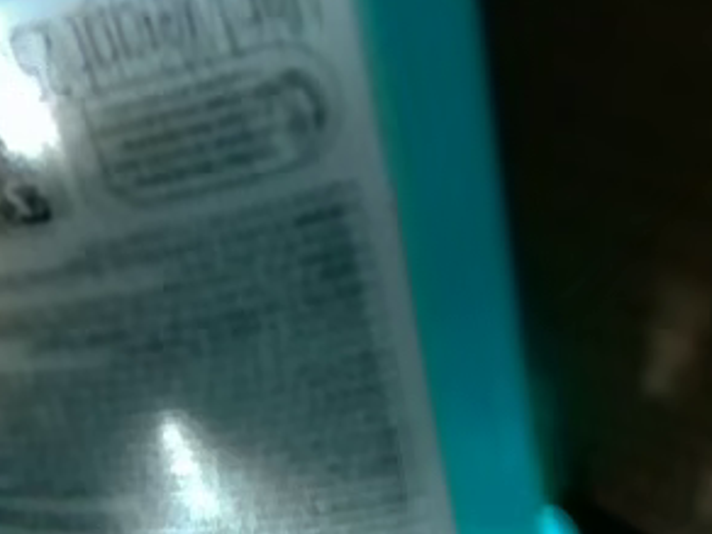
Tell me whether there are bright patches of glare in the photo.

Yes, there are bright patches of glare on the left side.

Depth to the white label at pixel [120, 279], please. I need it in cm. Round it. Number only.

6

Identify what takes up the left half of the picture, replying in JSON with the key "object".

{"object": "a shiny, pale printed surface with blurry text, like a label or package"}

the depth at the spot at pixel [503, 67]? I need it in cm. Round it. Number only.

7

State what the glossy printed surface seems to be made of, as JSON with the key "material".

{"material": "shiny plastic or plastic-coated film"}

How far back from the lens is the spot at pixel [493, 469]? I need it in cm. Round it. Number only.

7

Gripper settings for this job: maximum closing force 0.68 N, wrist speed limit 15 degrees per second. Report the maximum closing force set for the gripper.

The maximum closing force is set to 0.68 N.

Which is nearest the camera out of the spot at pixel [513, 230] and the spot at pixel [45, 171]?

spot at pixel [45, 171]

